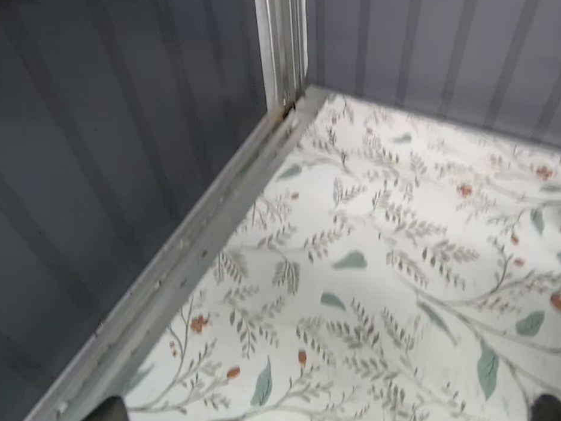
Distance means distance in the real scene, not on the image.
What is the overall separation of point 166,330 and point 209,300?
0.037 m

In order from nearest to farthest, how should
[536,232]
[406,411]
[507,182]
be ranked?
[406,411], [536,232], [507,182]

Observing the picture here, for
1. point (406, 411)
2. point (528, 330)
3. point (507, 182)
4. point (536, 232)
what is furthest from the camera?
point (507, 182)

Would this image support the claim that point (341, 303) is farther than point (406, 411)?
Yes

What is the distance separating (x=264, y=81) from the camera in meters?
0.530

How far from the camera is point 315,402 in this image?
0.285 meters

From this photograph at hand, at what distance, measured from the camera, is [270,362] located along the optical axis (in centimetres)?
30.5

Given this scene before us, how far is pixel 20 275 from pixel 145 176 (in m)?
0.121

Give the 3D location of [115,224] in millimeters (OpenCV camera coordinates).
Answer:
(-140, 10, 370)

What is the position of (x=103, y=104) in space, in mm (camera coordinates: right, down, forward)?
(-131, -76, 319)

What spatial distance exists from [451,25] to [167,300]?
1.266 feet

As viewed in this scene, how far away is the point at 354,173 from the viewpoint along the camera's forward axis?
41.4 centimetres

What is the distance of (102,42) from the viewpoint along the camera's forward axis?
301 mm

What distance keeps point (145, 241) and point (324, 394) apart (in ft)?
0.736

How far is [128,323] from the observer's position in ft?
1.243

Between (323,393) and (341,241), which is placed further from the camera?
(341,241)

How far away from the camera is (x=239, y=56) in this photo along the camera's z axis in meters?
0.463

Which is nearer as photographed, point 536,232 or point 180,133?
point 536,232

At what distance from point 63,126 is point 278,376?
223 mm

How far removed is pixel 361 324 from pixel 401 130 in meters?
0.231

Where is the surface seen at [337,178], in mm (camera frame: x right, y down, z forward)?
(61, -32, 413)

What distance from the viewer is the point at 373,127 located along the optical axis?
0.456 metres

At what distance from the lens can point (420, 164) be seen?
16.31 inches
